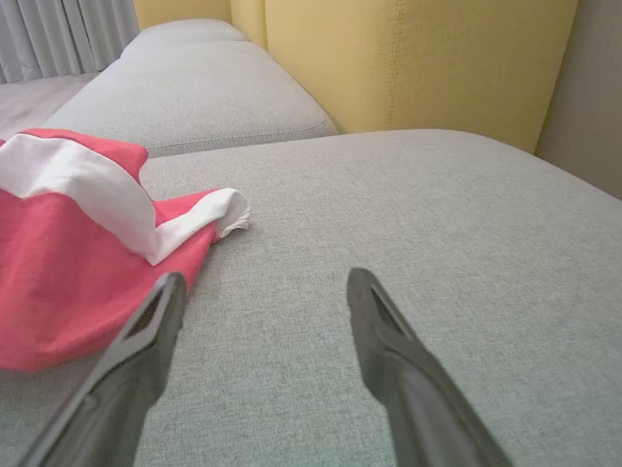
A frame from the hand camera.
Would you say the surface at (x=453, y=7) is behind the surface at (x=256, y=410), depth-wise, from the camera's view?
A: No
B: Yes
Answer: B
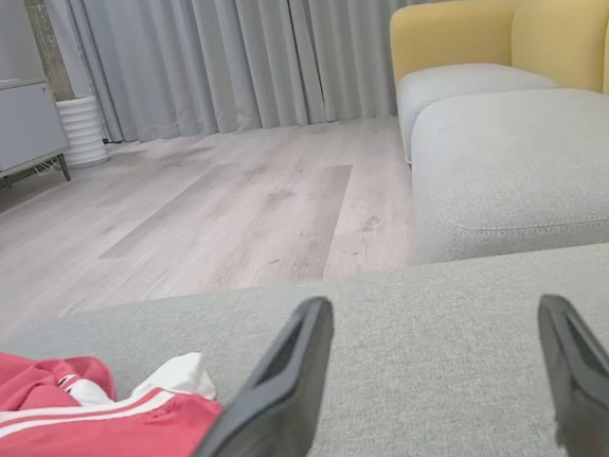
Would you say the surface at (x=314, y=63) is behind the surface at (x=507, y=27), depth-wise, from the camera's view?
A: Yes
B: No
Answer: A
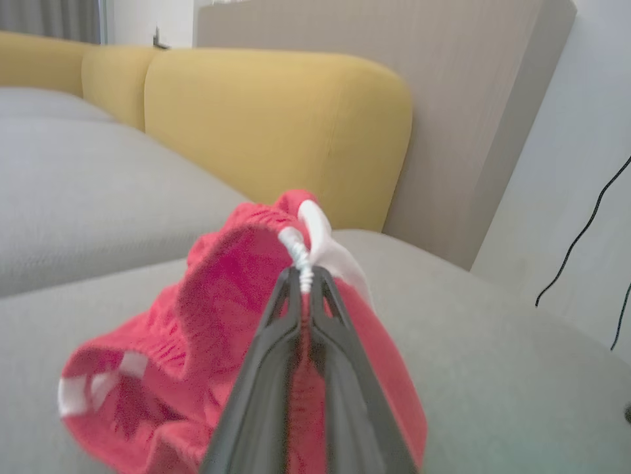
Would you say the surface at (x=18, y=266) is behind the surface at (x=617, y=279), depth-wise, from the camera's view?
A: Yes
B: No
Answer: B
